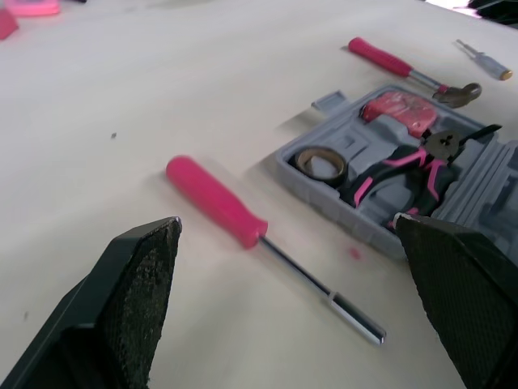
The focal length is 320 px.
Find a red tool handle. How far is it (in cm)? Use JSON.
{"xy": [189, 177], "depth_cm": 21.6}
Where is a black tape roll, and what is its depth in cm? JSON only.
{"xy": [328, 154], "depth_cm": 25.3}
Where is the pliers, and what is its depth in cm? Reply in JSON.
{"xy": [439, 149], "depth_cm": 27.2}
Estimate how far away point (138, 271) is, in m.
0.069
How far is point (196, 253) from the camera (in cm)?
18.9
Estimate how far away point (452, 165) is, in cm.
26.0
